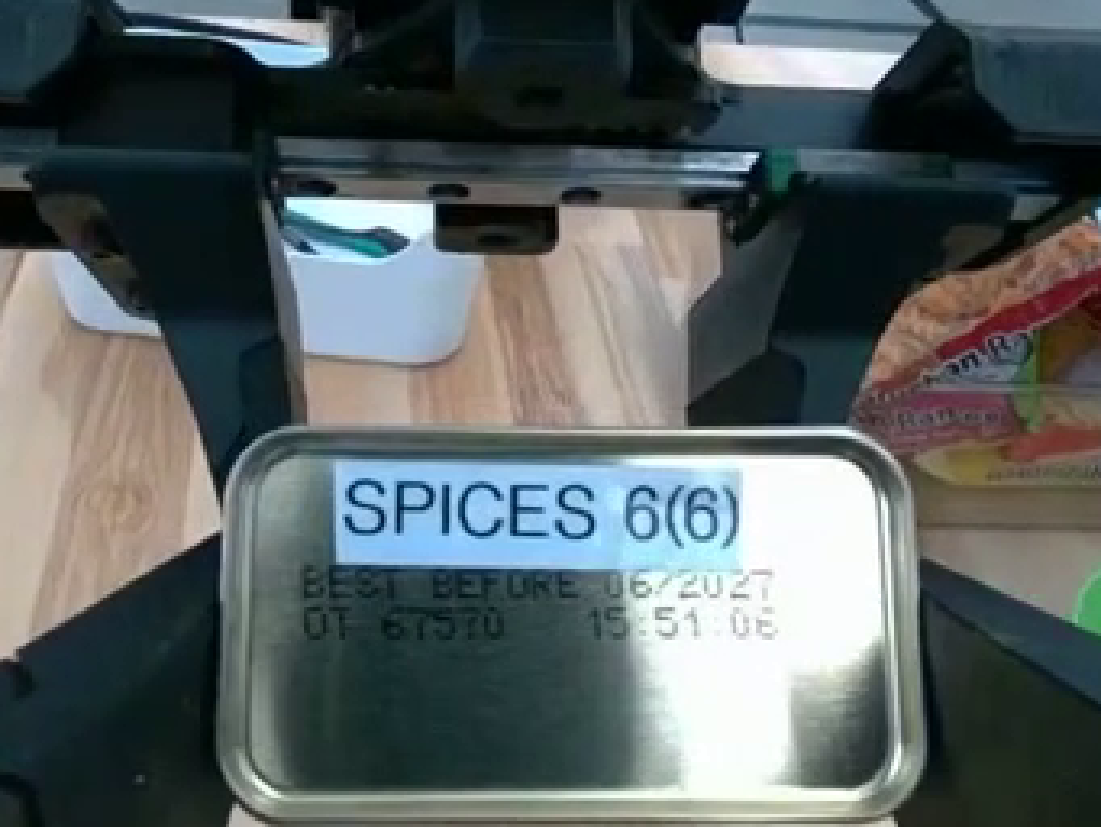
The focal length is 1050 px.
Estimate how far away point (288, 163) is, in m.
0.15
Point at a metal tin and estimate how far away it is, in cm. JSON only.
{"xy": [569, 625], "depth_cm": 8.8}
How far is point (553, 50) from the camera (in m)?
0.13
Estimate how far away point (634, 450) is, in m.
0.09
